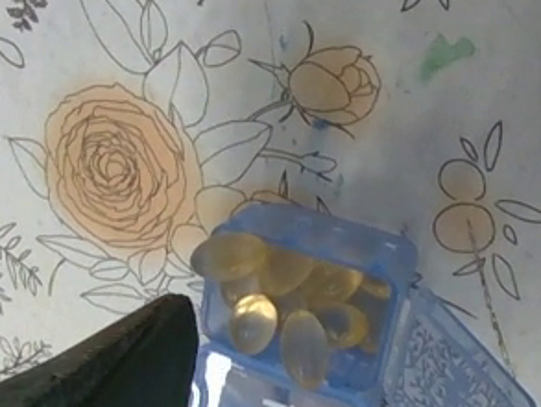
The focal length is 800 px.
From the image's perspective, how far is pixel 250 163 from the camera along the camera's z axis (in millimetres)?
175

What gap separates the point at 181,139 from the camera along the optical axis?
180 millimetres

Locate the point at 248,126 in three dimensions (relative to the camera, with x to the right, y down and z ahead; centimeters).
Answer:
(-0.4, -1.6, 17.2)

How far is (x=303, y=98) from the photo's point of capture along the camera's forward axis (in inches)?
6.50

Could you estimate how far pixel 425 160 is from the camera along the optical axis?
0.520ft

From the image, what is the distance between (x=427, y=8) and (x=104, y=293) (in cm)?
10.6

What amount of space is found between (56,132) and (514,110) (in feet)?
0.343

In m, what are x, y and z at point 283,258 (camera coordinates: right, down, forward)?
(0.003, 0.011, 0.157)

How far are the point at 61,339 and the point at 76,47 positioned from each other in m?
0.076

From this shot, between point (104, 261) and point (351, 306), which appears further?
point (104, 261)

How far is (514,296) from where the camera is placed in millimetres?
160

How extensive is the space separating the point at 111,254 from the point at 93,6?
0.058m

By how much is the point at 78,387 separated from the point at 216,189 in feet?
0.266

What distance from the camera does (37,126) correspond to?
7.65 inches

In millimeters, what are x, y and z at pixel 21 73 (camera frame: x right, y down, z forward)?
(-55, -29, 191)

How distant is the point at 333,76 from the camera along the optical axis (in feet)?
0.528

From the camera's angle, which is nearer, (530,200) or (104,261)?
(530,200)

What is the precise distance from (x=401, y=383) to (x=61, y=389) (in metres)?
0.089

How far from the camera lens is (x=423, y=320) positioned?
16.7 centimetres

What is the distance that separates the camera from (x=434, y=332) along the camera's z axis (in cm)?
16.6
